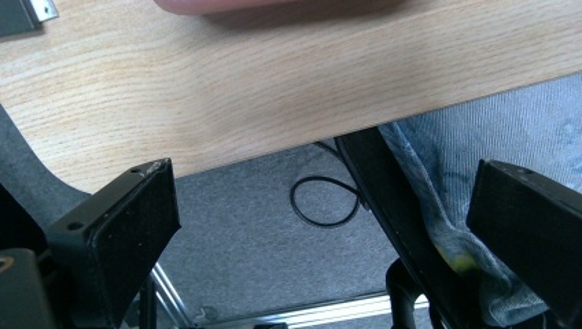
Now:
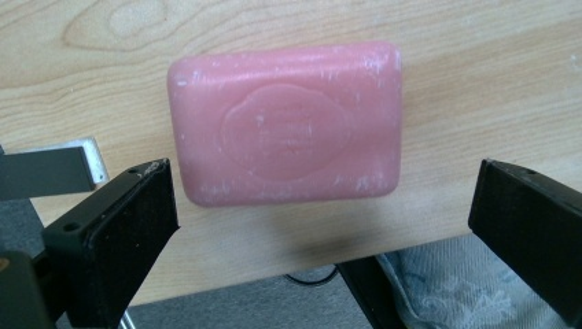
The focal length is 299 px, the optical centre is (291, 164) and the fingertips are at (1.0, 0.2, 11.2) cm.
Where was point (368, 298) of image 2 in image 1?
[392, 220]
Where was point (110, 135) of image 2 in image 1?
out of view
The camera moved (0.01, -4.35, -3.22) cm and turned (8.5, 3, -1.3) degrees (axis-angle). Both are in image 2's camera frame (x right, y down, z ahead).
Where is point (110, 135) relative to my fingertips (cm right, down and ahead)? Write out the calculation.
Same point in image 1: out of view, so can't triangulate
Depth by eye: about 12.9 cm
Right of the camera = (x - centre x) * depth / focal length = (110 - 291) * 12.9 / 299 = -7.8 cm
Down from the camera = (y - centre y) * depth / focal length = (135 - 164) * 12.9 / 299 = -1.3 cm
Offset = (right, down, depth) - fingertips = (-7.8, -1.3, 12.9) - (1.0, 0.2, 11.2) = (-8.8, -1.5, 1.7) cm
Between the fingers? no
